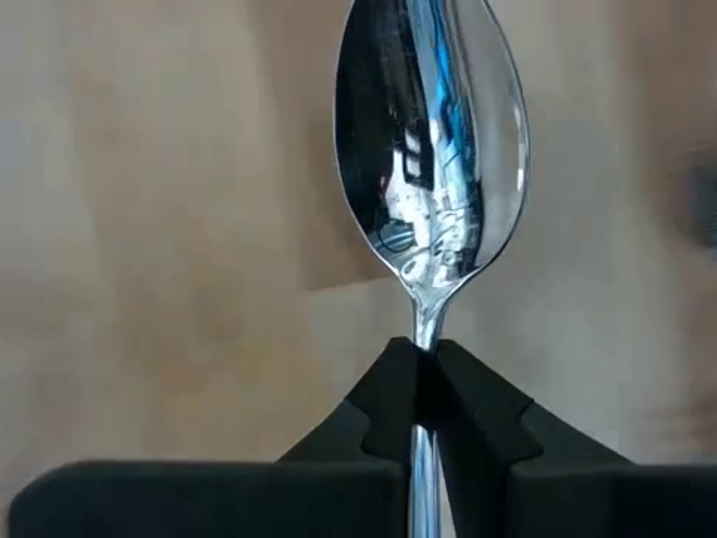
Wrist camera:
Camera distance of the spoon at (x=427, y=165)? I'd say 3.9 in.
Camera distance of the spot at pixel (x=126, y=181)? I'd say 4.5 in.
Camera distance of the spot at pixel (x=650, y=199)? I'd say 5.5 in.
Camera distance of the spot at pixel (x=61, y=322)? I'd say 4.4 in.
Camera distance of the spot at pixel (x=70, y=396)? I'd say 4.4 in.
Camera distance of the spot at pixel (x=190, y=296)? I'd say 4.6 in.
